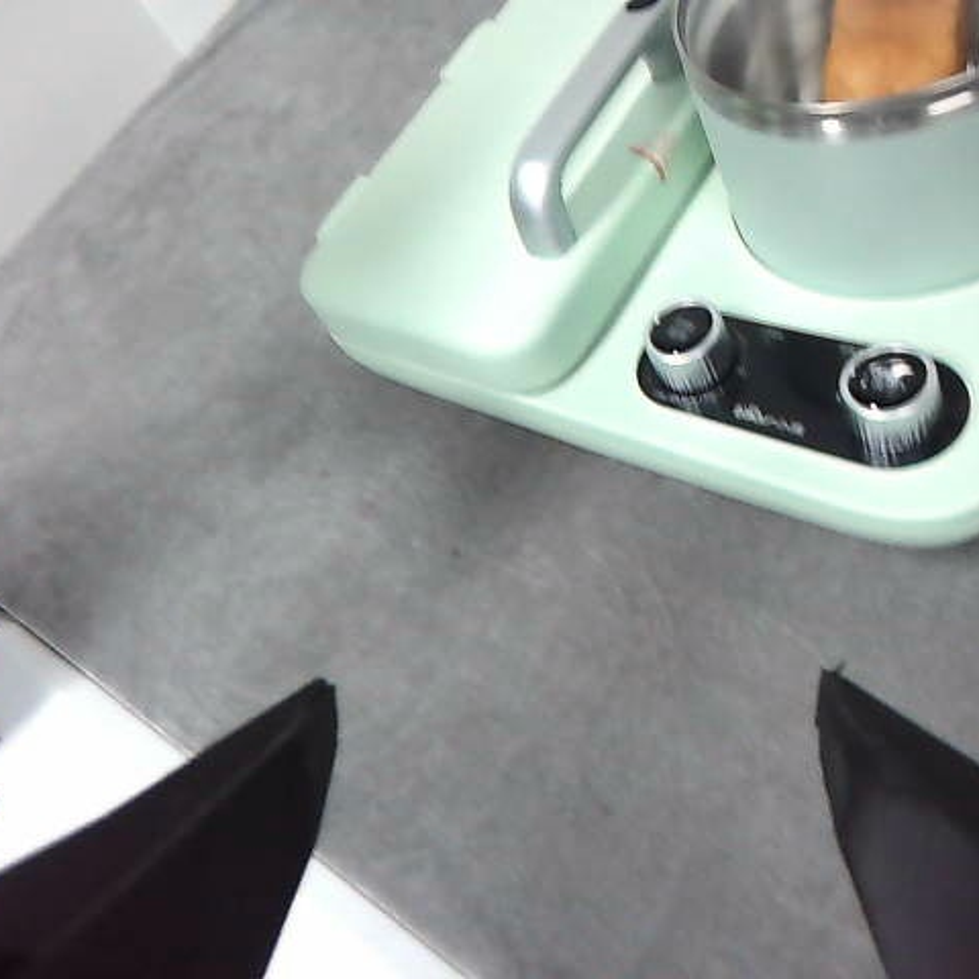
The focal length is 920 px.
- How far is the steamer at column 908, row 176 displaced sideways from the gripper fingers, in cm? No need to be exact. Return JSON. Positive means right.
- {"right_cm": 11}
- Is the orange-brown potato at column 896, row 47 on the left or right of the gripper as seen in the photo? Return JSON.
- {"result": "right"}
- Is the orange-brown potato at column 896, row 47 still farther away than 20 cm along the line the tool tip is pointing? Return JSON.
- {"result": true}
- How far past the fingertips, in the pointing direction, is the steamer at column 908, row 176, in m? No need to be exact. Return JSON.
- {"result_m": 0.22}
